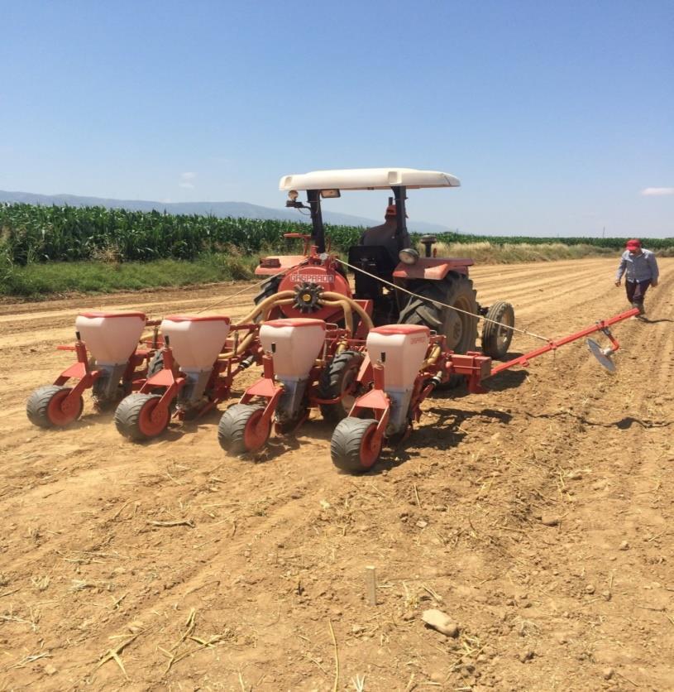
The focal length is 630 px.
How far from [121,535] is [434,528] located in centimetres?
163

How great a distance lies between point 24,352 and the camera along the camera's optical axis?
7824mm

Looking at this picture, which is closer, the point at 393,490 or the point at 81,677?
the point at 81,677

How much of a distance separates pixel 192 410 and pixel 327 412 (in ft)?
3.63

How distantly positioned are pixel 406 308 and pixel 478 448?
1.71m

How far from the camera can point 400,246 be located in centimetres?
633

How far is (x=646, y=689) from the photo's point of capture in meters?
2.23

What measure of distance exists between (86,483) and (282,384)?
151 cm

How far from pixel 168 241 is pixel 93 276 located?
3979 mm

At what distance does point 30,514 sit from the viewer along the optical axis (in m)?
3.46

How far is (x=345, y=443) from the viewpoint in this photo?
3.88m

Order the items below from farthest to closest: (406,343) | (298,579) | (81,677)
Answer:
(406,343), (298,579), (81,677)

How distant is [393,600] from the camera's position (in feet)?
8.80

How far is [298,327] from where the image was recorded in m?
4.54

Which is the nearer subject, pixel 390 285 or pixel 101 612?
pixel 101 612

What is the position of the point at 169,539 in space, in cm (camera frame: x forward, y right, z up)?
(322, -86, -99)

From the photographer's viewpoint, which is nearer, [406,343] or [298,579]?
[298,579]

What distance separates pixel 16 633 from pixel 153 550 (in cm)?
72

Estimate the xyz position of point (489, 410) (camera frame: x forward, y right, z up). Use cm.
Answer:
(545, 133, -56)

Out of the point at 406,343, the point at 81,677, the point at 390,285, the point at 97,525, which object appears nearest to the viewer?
the point at 81,677

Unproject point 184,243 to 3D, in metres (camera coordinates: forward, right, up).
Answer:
(18.08, -4.39, 2.95)

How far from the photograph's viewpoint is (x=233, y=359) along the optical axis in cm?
537

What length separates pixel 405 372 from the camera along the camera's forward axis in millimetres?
4273
